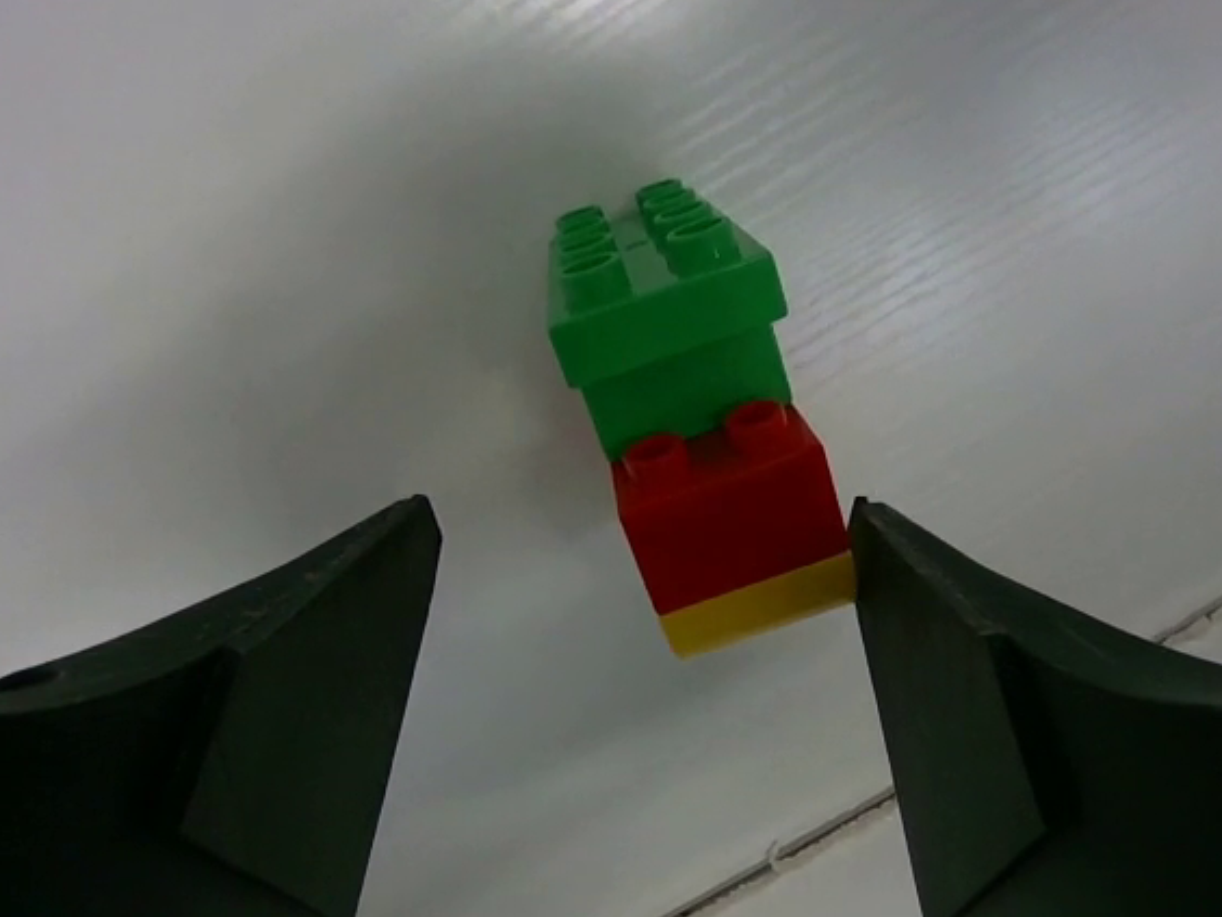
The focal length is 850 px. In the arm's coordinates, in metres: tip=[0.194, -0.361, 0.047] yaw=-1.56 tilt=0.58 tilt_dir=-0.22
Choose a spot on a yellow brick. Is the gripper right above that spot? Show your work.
Yellow brick: pixel (815, 588)
Where the gripper would land: (639, 516)
Gap right in the image ≈ 0.024 m
Gap up in the image ≈ -0.003 m
Image right, in the arm's axes = (cos(yaw), sin(yaw)) = (cos(-1.56), sin(-1.56)) = (0.011, -1.000)
Image up, in the arm's axes = (-sin(yaw), cos(yaw)) = (1.000, 0.011)
Move = gap right × image right + gap up × image up = 0.024 × (0.011, -1.000) + (-0.003) × (1.000, 0.011) = (-0.003, -0.024) m
Target = tip + move = (0.194, -0.361) + (-0.003, -0.024) = (0.191, -0.385) m
Length of the move = √((-0.003)² + (-0.024)²) = 0.024 m
Lined up (within 0.02 m)? 0.024 ≥ 0.02, so no
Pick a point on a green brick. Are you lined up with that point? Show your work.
Green brick: pixel (666, 300)
Where the gripper would land: (639, 516)
Gap right in the image ≈ 0.001 m
Gap up in the image ≈ 0.042 m
Image right, in the arm's axes = (cos(yaw), sin(yaw)) = (cos(-1.56), sin(-1.56)) = (0.011, -1.000)
Image up, in the arm's axes = (-sin(yaw), cos(yaw)) = (1.000, 0.011)
Move = gap right × image right + gap up × image up = 0.001 × (0.011, -1.000) + 0.042 × (1.000, 0.011) = (0.042, -0.001) m
Target = tip + move = (0.194, -0.361) + (0.042, -0.001) = (0.236, -0.362) m
Length of the move = √(0.042² + (-0.001)²) = 0.042 m
Lined up (within 0.02 m)? 0.042 ≥ 0.02, so no
